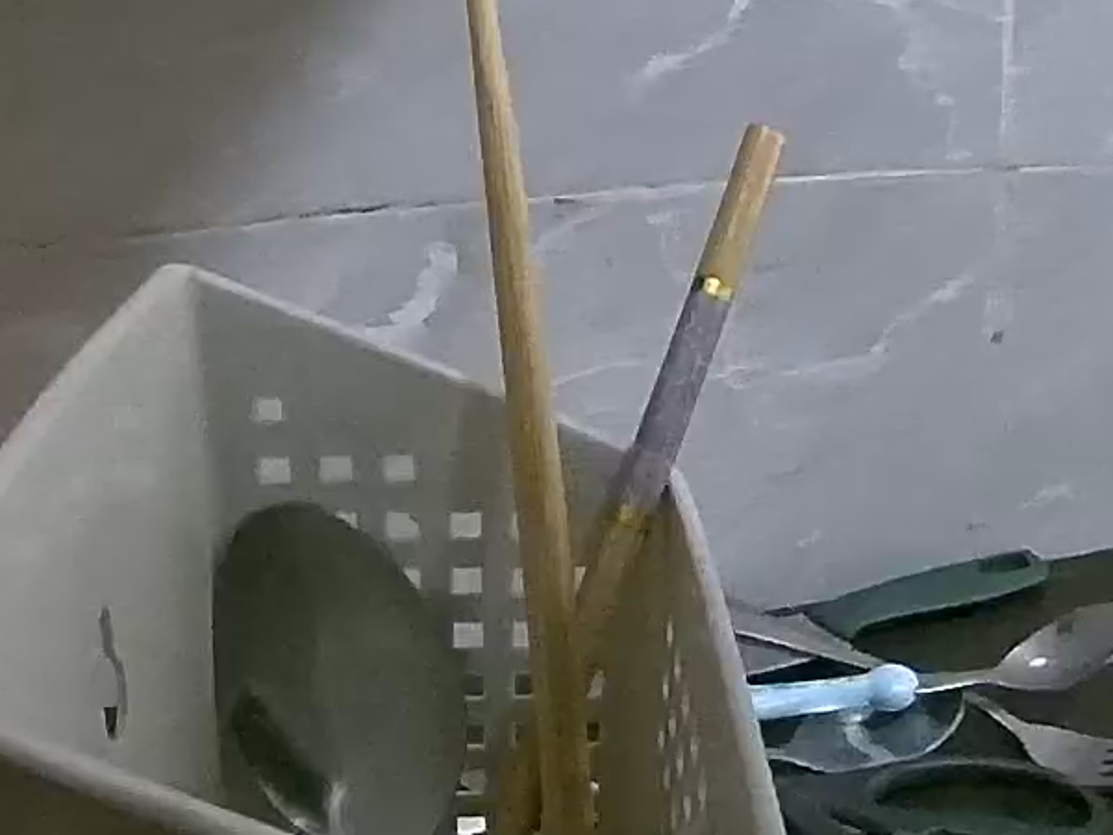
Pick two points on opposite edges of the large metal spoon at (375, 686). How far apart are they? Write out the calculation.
Real size ~ 3.6 cm
Endpoints: (215, 692), (463, 684)
Size in the image = sqrt((463 - 215)**2 + (692 - 684)**2) = 248 px
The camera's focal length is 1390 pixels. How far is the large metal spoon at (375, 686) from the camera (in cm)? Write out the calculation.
Depth = focal length * real size / size in the image = 1390 * 3.6 / 248 = 20.2 cm
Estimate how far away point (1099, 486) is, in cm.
44.5
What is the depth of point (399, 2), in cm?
34.2
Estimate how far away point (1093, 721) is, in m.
0.364
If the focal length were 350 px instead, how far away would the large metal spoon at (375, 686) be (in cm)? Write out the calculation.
Depth = focal length * real size / size in the image = 350 * 3.6 / 248 = 5.1 cm
